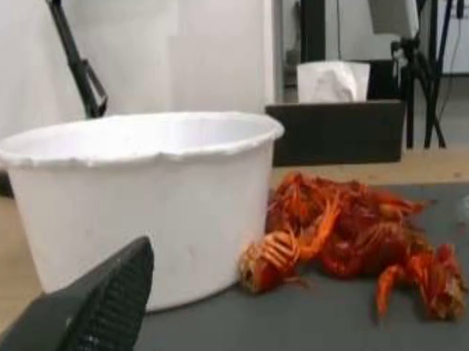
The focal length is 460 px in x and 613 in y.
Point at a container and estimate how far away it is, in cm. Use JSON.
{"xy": [180, 179], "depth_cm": 30.2}
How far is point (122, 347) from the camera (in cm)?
10.2
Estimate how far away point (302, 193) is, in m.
0.50
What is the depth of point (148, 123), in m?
0.49
